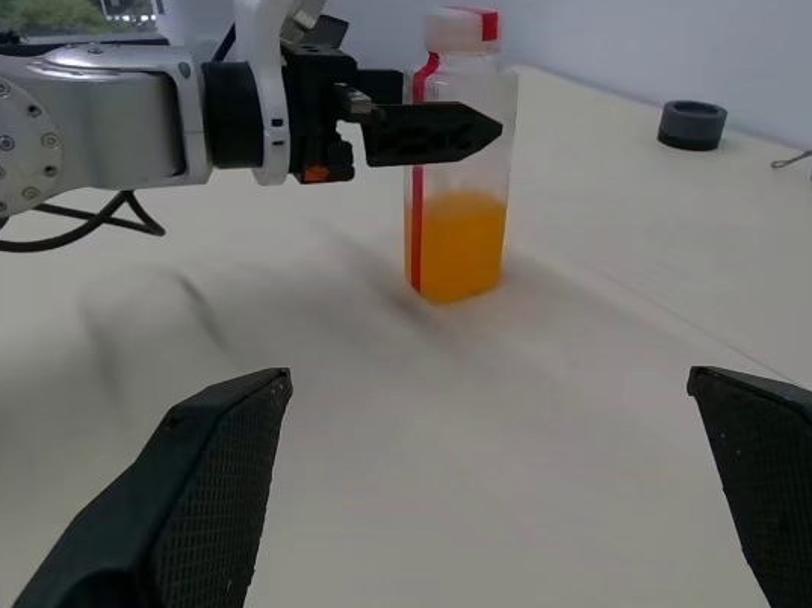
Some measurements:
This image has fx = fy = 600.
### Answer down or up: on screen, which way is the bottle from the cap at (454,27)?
Down.

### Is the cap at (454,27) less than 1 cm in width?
No.

